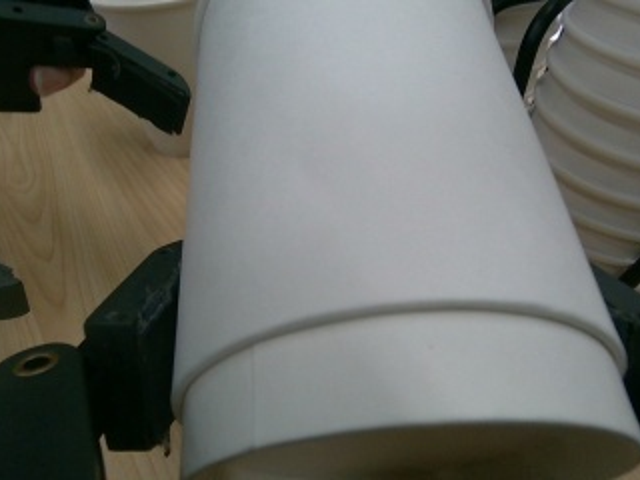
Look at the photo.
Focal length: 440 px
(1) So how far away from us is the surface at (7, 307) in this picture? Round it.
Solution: Roughly 11 cm.
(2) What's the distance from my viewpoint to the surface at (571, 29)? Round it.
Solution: It's roughly 14 cm from the lens.
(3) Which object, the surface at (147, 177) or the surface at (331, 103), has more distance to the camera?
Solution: The surface at (147, 177) is the farther one.
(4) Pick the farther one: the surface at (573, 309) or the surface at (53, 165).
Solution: The more distant is the surface at (53, 165).
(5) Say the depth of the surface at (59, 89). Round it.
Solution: I'd estimate 17 cm.
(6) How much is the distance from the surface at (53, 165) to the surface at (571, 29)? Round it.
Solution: Around 33 cm, point to point.
